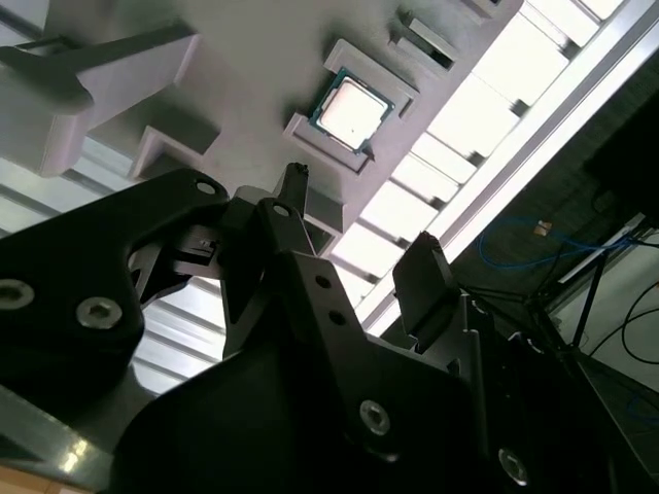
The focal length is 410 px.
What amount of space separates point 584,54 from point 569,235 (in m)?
1.217

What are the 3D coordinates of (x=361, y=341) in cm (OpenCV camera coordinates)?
(0.7, 1.9, 7.9)

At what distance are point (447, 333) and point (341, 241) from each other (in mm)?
198

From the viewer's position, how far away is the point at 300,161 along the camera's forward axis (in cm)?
26.8

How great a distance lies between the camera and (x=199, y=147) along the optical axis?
9.19 inches

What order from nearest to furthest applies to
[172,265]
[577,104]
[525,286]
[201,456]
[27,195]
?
[201,456] < [172,265] < [577,104] < [27,195] < [525,286]

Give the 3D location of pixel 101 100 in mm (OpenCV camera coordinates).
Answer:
(-86, -55, 152)

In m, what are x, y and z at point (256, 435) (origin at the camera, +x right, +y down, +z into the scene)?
(-0.011, 0.029, 0.061)

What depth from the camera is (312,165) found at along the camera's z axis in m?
0.270

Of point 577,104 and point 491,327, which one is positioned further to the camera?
point 577,104

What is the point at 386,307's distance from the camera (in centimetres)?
34.5

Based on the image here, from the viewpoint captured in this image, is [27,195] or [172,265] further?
[27,195]

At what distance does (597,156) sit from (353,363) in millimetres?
1337

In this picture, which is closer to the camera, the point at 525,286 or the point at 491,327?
the point at 491,327

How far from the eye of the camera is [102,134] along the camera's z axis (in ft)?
0.862

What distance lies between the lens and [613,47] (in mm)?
234

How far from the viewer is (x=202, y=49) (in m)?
0.233

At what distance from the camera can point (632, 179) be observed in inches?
42.43

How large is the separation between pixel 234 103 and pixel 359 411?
0.739ft

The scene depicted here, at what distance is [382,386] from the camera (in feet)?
0.233

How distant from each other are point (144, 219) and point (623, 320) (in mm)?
1572

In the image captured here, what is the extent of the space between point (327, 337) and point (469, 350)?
0.040 metres

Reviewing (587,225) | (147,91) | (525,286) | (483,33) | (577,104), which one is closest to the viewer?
(147,91)
